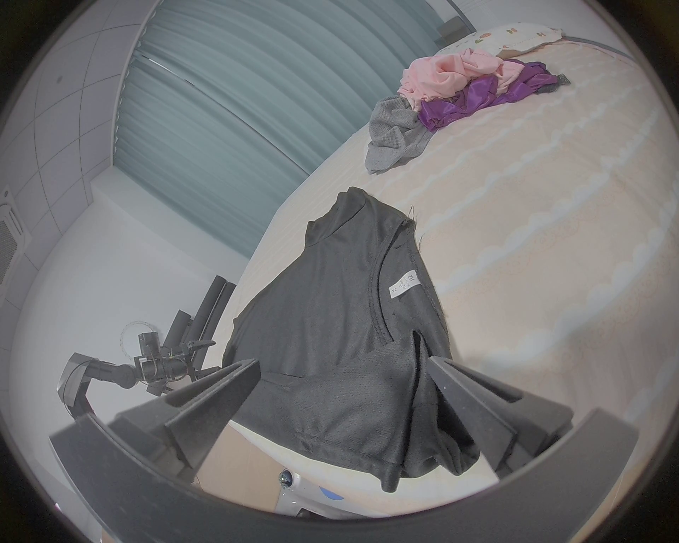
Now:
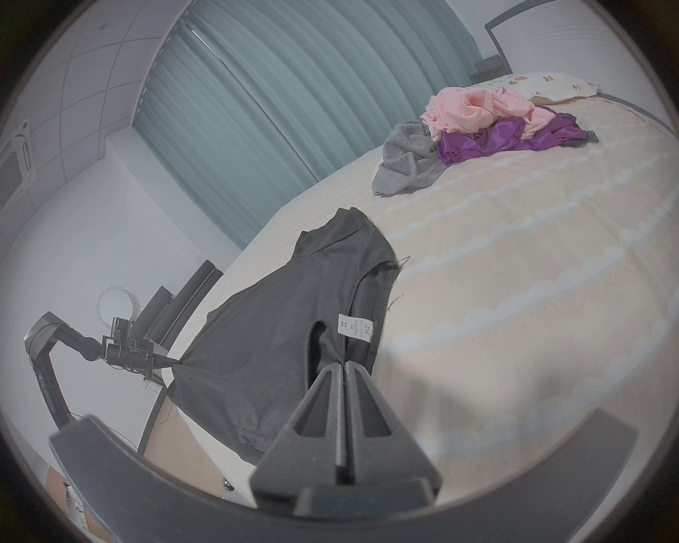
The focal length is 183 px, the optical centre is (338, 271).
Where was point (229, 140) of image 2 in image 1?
[212, 154]
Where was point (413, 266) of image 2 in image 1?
[422, 226]
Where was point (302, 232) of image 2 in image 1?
[309, 223]
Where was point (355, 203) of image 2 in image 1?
[353, 184]
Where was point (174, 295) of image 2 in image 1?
[193, 316]
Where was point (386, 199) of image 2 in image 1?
[382, 175]
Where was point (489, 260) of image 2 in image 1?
[489, 205]
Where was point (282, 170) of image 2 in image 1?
[270, 172]
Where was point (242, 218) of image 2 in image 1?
[241, 227]
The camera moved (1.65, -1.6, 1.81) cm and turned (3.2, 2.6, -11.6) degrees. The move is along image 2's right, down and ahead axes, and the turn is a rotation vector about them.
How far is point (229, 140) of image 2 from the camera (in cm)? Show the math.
Match in image 1: (212, 154)
Lens distortion: too large to triangulate
Depth by eye ≈ 144.1 cm
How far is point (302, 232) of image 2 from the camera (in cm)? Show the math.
Match in image 1: (309, 223)
Lens distortion: small
Without the rotation = (309, 223) rotated by (-3.2, -2.6, 11.6) degrees = (310, 228)
Parallax in x = 310 - 302 = 8 px, too small to triangulate
Depth by eye ≈ 41.7 cm
